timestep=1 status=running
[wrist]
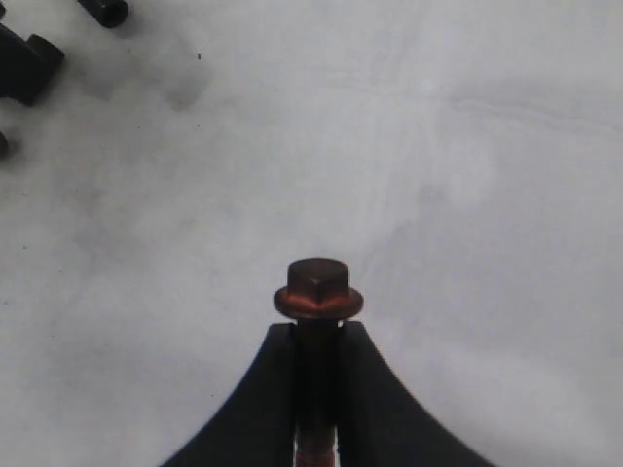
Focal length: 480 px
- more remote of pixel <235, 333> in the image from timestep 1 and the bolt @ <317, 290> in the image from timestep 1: pixel <235, 333> in the image from timestep 1
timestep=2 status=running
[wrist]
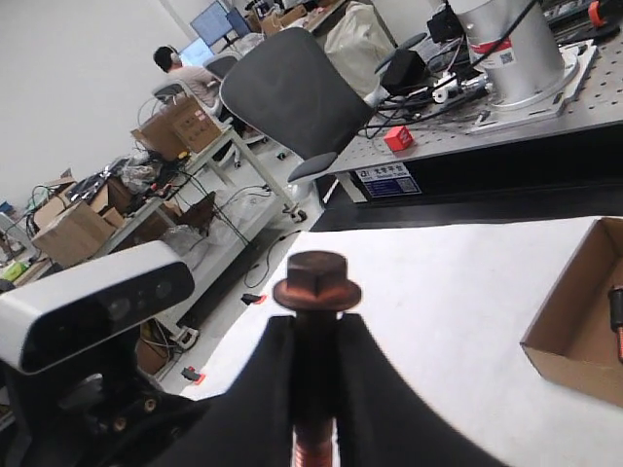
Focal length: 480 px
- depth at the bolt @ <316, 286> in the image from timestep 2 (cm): 9.9
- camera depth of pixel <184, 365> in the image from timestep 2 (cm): 233.1
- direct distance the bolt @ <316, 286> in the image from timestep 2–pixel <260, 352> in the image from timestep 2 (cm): 1.8
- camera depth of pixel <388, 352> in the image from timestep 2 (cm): 54.0
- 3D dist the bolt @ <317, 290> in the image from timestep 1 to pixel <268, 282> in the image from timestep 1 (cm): 14.1
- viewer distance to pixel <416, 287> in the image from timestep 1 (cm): 23.2
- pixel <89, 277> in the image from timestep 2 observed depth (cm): 24.6
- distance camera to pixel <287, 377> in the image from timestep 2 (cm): 9.1
